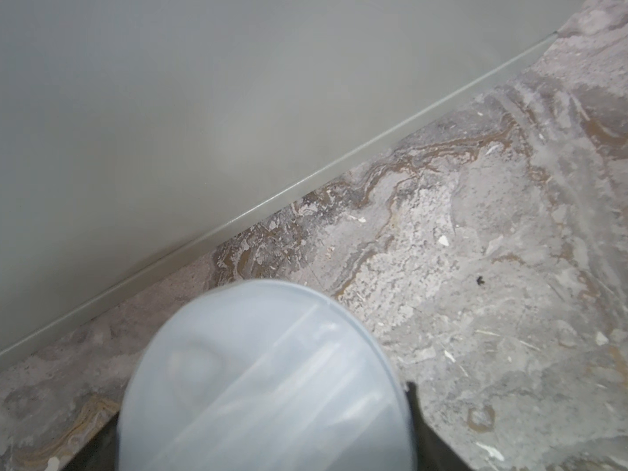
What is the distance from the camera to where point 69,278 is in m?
0.108

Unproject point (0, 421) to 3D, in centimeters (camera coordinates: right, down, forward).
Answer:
(-16.7, 9.3, 12.9)

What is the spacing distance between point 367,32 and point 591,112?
0.641 feet

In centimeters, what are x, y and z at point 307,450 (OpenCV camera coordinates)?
(-0.2, 5.0, 7.3)

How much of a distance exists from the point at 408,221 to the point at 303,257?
0.065 meters

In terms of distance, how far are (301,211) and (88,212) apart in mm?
116

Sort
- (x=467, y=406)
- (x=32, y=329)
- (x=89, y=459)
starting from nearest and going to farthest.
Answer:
(x=89, y=459) → (x=32, y=329) → (x=467, y=406)

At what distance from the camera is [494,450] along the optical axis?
0.158 metres

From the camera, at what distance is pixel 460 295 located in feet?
0.585

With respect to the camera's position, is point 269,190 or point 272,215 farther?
point 272,215

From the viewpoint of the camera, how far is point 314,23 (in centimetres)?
8.4

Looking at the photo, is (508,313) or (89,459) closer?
(89,459)

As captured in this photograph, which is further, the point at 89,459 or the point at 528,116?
the point at 528,116

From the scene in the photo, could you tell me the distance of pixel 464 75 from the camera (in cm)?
17.9

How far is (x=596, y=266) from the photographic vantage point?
0.630 ft

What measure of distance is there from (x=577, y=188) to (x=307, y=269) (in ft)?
0.539

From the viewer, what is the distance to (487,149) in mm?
208

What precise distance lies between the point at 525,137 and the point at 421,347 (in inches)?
5.54

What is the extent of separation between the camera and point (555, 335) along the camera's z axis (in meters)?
0.178

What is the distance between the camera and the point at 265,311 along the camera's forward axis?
0.079m

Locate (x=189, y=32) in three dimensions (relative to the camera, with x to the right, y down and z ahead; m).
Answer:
(-0.028, -0.042, 0.063)

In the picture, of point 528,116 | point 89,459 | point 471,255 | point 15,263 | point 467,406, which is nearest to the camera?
point 89,459

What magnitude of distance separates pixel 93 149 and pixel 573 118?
266mm
